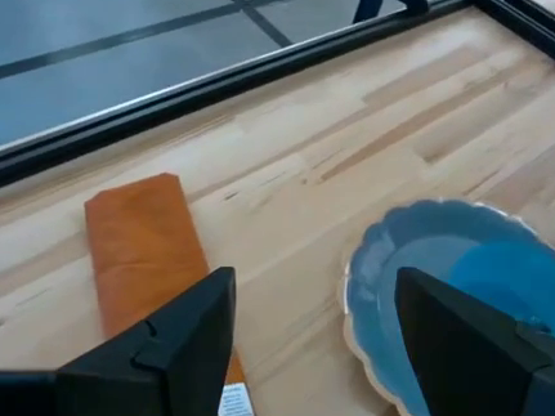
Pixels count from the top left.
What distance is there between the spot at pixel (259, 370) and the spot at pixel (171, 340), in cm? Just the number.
24.6
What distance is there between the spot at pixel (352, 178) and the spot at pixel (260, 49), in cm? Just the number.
188.7
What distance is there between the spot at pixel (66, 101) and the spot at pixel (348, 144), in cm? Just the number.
166.4
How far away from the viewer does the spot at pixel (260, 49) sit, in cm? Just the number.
212.4
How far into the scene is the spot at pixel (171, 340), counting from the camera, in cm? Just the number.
6.6
